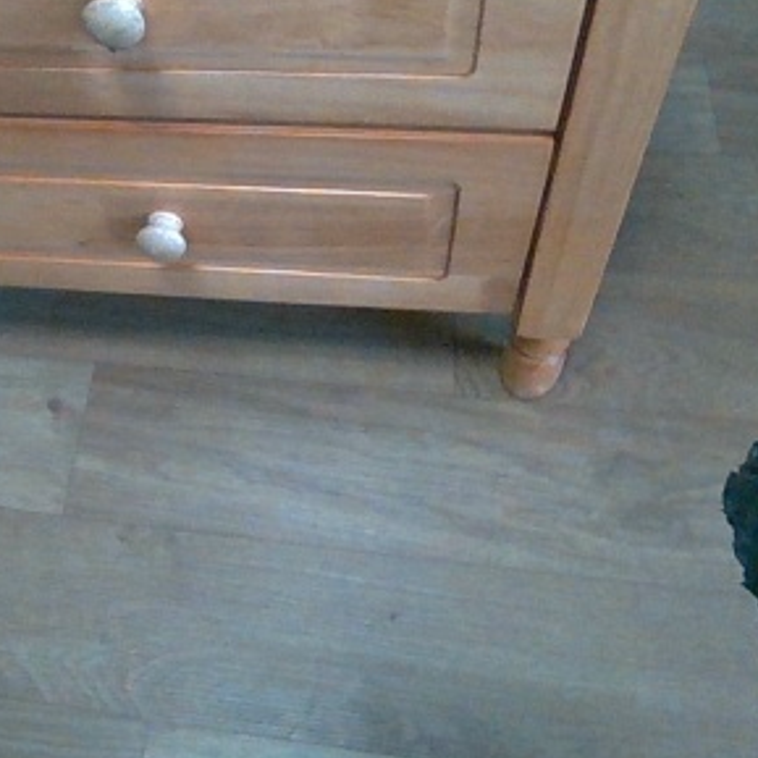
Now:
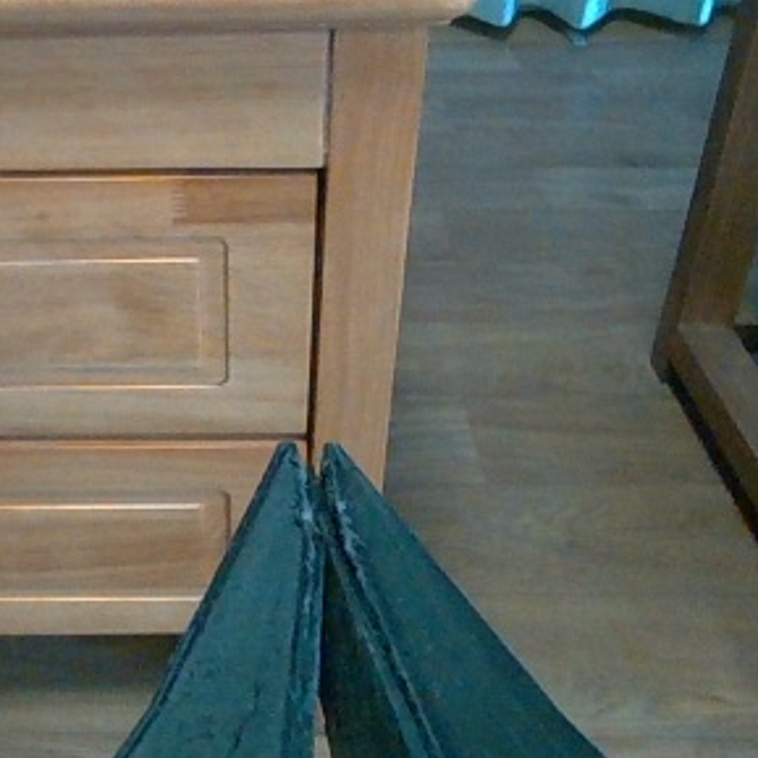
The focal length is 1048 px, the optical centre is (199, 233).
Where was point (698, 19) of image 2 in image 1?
out of view
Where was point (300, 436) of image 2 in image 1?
[548, 133]
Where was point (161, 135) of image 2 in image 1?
out of view
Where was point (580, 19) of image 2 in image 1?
out of view
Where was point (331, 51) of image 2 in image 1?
out of view
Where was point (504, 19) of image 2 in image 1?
out of view
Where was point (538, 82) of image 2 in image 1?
out of view
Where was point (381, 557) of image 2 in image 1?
on the gripper
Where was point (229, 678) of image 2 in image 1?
on the gripper
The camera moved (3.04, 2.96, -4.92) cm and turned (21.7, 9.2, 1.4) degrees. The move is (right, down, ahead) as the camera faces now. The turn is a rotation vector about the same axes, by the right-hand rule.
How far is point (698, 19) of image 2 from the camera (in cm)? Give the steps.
Match in image 1: out of view, so can't triangulate
Estimated depth ≈ 153.4 cm
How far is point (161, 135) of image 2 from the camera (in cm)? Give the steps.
Match in image 1: out of view, so can't triangulate
Estimated depth ≈ 42.2 cm
